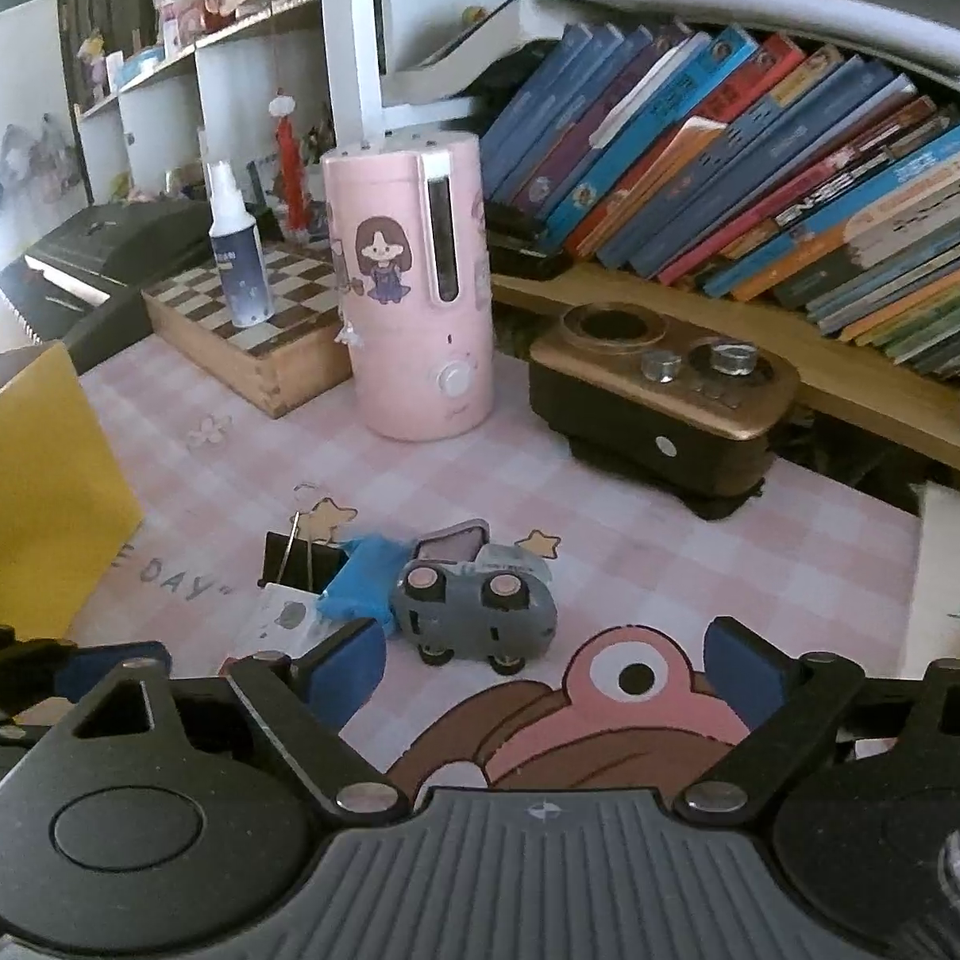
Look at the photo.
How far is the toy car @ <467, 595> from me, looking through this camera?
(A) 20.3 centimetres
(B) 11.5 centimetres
(A)
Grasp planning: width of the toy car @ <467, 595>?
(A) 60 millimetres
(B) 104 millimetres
(A)
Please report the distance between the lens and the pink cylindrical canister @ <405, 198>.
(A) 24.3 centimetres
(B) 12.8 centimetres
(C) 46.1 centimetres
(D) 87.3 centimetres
(A)
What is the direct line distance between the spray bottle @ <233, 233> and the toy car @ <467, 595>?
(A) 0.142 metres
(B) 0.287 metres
(B)
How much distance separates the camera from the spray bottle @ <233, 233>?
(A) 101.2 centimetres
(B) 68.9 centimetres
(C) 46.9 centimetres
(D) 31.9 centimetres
(D)
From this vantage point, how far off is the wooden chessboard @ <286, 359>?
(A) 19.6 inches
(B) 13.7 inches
(B)
